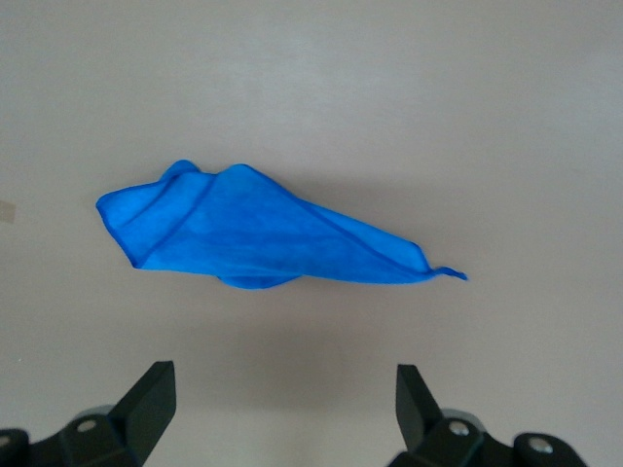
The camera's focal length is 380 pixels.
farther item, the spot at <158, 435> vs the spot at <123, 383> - The spot at <123, 383>.
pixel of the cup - Not visible.
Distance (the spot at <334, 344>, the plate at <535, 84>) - Not found.
